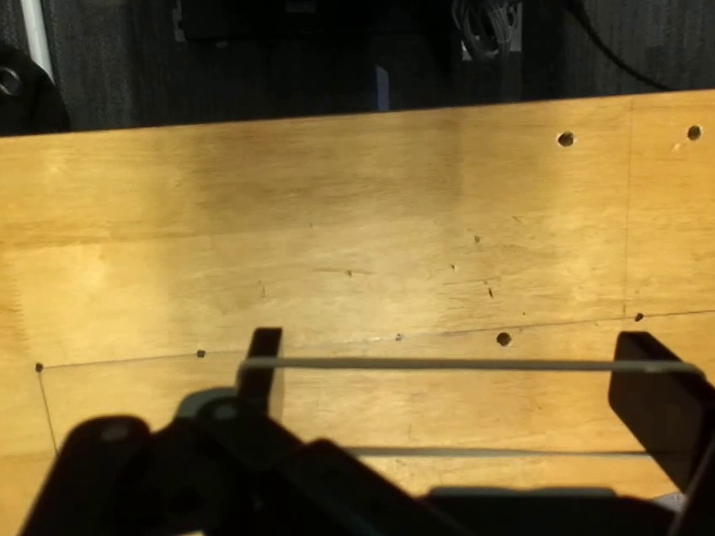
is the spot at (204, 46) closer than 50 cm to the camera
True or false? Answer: false
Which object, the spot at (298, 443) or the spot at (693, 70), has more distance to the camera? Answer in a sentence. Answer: The spot at (693, 70) sits farther back.
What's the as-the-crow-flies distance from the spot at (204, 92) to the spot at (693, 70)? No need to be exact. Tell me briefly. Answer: Around 95 cm, point to point.
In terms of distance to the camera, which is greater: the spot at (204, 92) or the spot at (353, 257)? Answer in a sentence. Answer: The spot at (204, 92) sits farther back.
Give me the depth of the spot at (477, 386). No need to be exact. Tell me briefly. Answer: About 42 cm from the camera.
